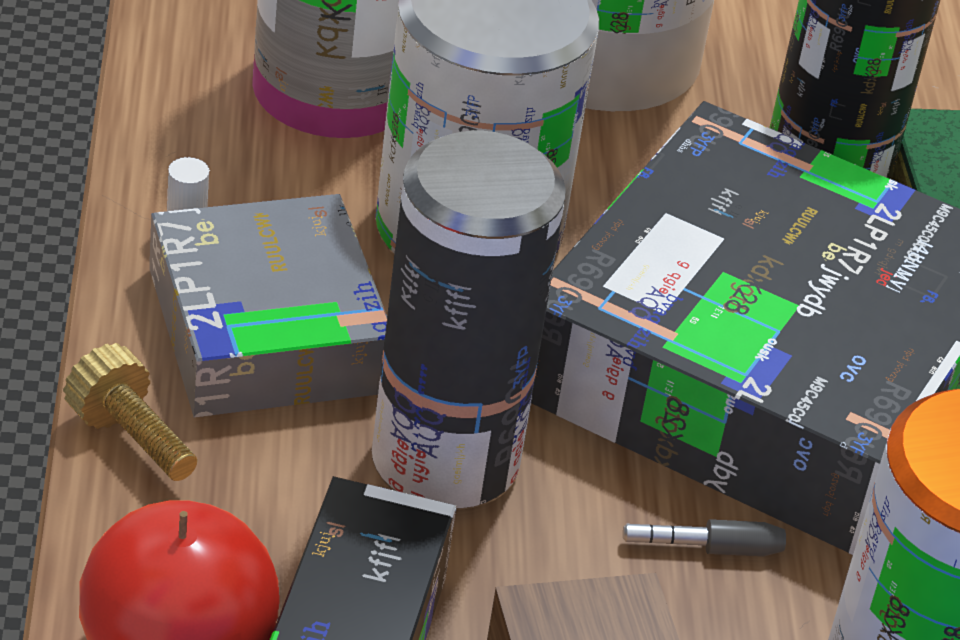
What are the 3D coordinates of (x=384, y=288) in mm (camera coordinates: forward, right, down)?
(1028, -36, -12)

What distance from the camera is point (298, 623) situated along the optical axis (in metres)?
0.85

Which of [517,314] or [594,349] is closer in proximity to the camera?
[517,314]

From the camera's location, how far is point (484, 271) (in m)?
0.87

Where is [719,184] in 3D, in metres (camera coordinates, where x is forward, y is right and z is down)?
(1.022, 0.091, -0.051)

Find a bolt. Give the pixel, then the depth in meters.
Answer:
(118, 399), 0.942 meters

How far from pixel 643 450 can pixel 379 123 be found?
0.20 m

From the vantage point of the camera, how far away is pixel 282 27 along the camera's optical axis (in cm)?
106.7

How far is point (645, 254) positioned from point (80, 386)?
0.691ft

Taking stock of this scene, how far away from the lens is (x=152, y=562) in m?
0.84

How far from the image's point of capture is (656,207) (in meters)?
1.01

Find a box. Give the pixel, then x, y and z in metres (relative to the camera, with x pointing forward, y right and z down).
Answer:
(756, 320), at (0.966, 0.099, 0.000)

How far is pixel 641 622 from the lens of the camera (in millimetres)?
861

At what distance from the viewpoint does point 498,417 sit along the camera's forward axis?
915 millimetres

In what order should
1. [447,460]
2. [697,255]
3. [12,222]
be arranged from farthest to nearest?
[12,222] > [697,255] > [447,460]

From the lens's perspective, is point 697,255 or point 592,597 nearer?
point 592,597

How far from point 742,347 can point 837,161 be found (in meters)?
0.12

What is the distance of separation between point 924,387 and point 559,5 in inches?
7.59

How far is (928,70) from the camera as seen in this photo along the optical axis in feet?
3.85
